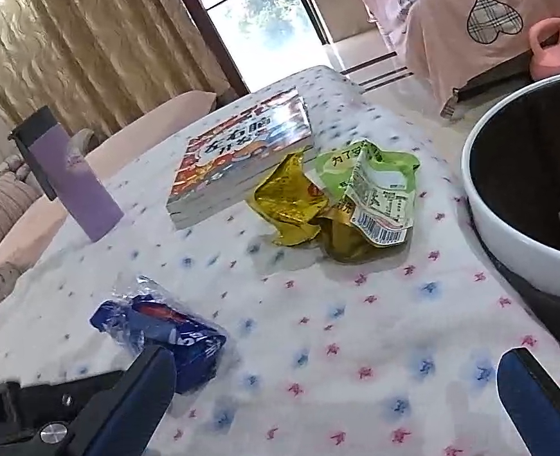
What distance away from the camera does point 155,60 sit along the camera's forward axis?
2.13m

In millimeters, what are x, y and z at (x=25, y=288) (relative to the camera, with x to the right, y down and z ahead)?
(-410, 92, 532)

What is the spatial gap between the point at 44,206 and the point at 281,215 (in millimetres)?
2100

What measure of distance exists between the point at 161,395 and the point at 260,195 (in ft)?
0.59

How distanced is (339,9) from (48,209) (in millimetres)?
2846

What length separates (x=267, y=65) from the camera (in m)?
3.46

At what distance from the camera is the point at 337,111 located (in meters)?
0.43

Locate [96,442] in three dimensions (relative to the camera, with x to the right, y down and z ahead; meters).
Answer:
(-0.040, 0.043, 0.067)

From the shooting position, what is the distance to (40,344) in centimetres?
37.3

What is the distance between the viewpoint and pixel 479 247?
189mm

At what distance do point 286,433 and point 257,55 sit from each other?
3.77m

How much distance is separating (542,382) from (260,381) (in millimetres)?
155

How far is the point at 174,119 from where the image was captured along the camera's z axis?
5.742 feet

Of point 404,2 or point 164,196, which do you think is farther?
point 404,2

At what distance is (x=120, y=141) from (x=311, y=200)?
1.92 m

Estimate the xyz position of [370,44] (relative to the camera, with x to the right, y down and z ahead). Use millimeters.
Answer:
(675, -1449, 2818)

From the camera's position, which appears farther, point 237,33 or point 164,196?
point 237,33

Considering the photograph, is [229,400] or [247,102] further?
[247,102]

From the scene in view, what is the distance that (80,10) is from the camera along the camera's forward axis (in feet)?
6.35

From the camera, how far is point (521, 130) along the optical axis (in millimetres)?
242

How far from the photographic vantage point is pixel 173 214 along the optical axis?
38.8cm

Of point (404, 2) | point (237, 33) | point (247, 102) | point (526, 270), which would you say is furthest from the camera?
point (237, 33)

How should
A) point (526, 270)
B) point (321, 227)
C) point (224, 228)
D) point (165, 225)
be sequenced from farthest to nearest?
point (165, 225), point (224, 228), point (321, 227), point (526, 270)
